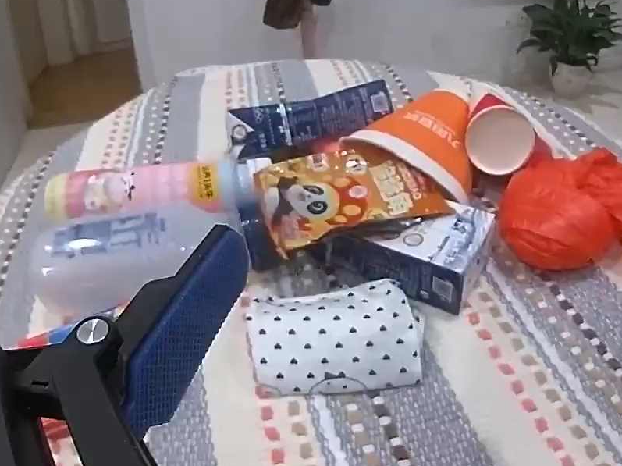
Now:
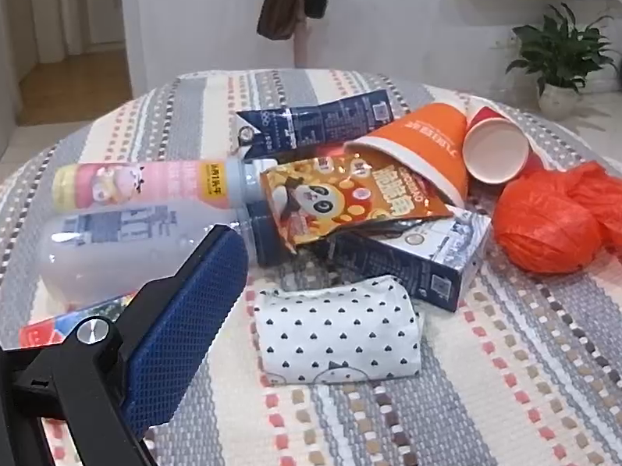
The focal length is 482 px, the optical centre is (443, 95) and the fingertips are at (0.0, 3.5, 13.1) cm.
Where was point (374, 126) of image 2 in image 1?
[373, 119]
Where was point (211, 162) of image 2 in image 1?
[203, 164]
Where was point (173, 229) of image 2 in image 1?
[162, 237]
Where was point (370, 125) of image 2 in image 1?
[368, 117]
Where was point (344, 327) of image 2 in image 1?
[339, 335]
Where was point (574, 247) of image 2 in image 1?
[584, 241]
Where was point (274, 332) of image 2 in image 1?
[267, 342]
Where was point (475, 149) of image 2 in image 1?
[478, 139]
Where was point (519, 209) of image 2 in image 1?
[525, 202]
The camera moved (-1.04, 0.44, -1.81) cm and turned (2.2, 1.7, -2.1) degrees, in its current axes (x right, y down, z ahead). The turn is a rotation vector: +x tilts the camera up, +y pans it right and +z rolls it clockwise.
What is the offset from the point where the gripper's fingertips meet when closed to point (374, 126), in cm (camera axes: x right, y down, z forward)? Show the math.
In image 1: (373, 119)
Lens distortion: small
Corrected for the turn = (373, 119) rotated by (-2.2, -1.7, 2.1) degrees = (357, 135)
Parallax in x = 357 - 374 = -17 px
Pixels from centre = 357 - 443 = -86 px
Depth = (focal length * move right - pixels from centre * move ahead) / parallax = (482 * (-1.04) - (-86) * (-1.81)) / (-17) = (-501.28 - 155.66) / (-17) = -656.94 / (-17) = 38.6 cm
Right of the camera = (x - centre x) * depth / focal length = (374 - 443) * 38.6 / 482 = -5.5 cm
Down from the camera = (y - centre y) * depth / focal length = (126 - 95) * 38.6 / 482 = 2.5 cm
Offset = (right, down, depth) - fingertips = (-5.5, 2.5, 38.6) - (0.0, 3.5, 13.1) = (-5.5, -1.0, 25.5) cm
Would the fingertips close on that exact spot? no
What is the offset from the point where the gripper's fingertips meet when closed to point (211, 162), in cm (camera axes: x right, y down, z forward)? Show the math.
In image 1: (203, 164)
Lens distortion: too large to triangulate
Estimated depth ~ 29.1 cm
Right of the camera ~ -15.4 cm
Down from the camera ~ 4.5 cm
Offset = (right, down, depth) - fingertips = (-15.4, 4.5, 29.1) - (0.0, 3.5, 13.1) = (-15.4, 1.0, 16.0) cm
Would the fingertips close on that exact spot? no
